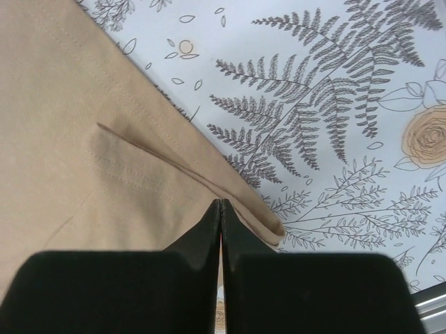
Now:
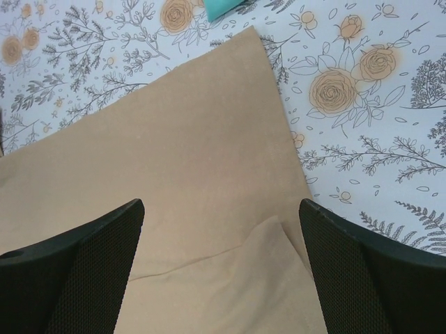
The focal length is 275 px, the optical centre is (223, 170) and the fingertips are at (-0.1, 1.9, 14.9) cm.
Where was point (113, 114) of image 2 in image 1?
out of view
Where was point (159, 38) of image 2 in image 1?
out of view
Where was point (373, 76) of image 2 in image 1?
out of view
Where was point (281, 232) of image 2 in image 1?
[119, 143]
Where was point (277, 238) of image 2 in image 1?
[118, 155]
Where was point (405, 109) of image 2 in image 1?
out of view
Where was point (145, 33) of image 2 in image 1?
out of view
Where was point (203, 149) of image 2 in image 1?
out of view
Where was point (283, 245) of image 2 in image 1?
[136, 160]
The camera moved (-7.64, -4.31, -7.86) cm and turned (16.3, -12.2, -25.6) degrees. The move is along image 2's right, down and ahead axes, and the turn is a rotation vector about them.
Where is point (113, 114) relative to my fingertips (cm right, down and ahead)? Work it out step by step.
Match in image 1: out of view, so can't triangulate
Estimated depth ≈ 32.3 cm
Right of the camera = (x − centre x) × depth / focal length = (113 − 223) × 32.3 / 275 = -12.9 cm
Down from the camera = (y − centre y) × depth / focal length = (114 − 170) × 32.3 / 275 = -6.6 cm
From the fingertips = (right, down, depth) − fingertips = (-12.9, -6.6, 32.3) − (-0.1, 1.9, 14.9) = (-12.8, -8.5, 17.4) cm
Would closing now pinch that exact spot? no
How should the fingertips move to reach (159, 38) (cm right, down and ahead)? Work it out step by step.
Match in image 1: out of view, so can't triangulate
Estimated depth ≈ 29.7 cm
Right of the camera ≈ -7.0 cm
Down from the camera ≈ -14.4 cm
From the fingertips = (right, down, depth) − fingertips = (-7.0, -14.4, 29.7) − (-0.1, 1.9, 14.9) = (-6.9, -16.3, 14.8) cm
Would closing now pinch that exact spot? no
